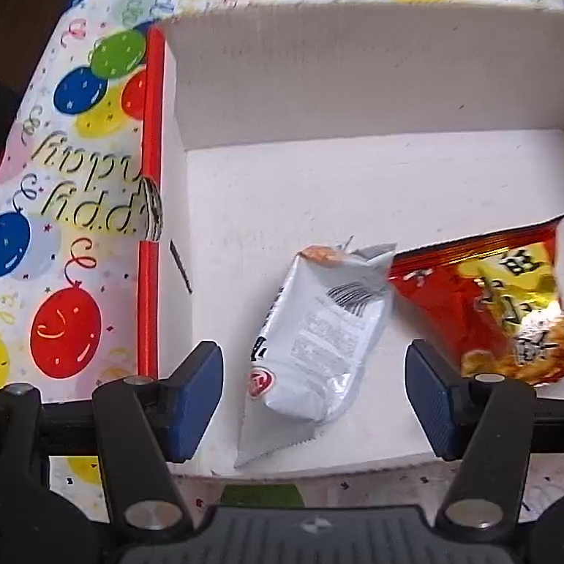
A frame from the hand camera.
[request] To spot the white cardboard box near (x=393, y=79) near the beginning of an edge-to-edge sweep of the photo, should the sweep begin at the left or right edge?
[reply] Right
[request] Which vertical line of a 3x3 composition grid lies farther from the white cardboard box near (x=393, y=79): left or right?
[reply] Left
